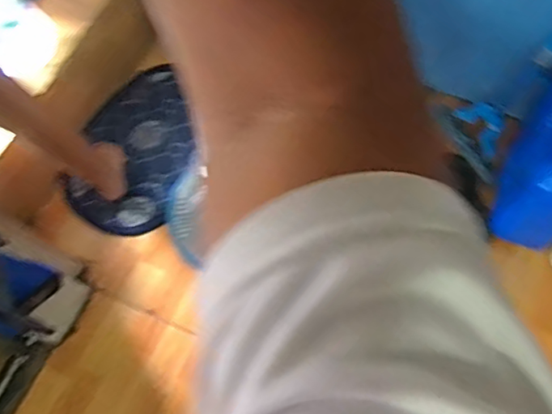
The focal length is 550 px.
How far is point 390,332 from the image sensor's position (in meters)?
0.151

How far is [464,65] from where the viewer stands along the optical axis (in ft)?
4.131

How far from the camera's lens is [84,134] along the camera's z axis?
1.469 metres

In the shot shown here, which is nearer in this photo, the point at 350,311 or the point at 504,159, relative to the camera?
the point at 350,311

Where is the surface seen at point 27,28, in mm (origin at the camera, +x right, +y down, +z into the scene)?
(-534, -390, 1237)

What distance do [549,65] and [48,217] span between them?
49.24 inches

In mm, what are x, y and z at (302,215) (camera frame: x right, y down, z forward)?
(8, 2, 165)

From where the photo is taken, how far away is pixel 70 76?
4.561ft

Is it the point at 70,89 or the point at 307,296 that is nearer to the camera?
the point at 307,296

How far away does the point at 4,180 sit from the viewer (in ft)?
4.488

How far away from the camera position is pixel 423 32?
4.048 ft

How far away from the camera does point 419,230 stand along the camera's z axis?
0.161 meters

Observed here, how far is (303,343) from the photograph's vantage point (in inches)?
6.02

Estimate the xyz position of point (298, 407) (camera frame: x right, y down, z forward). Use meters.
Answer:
(0.006, 0.052, 0.150)

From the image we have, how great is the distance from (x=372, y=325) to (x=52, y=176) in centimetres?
141.2

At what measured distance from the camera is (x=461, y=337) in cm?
15.3

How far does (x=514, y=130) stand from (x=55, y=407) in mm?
1268

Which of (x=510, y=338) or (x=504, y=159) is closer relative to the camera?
(x=510, y=338)

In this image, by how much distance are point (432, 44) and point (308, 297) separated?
122.4cm

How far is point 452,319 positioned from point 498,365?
0.060 ft

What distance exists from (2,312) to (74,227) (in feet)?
1.642
